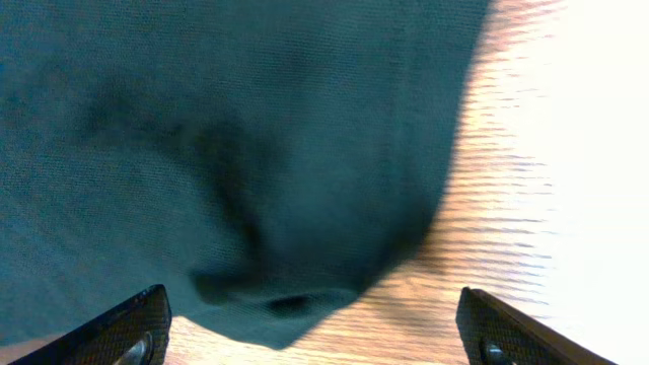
Operator: Find the distance between the black garment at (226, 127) and the camera. Measure in inches. Say it as you would aloud.
Robot: four inches
Operator: Hey, is the hand aimed at the black garment to within about 1.6 inches?
Robot: no
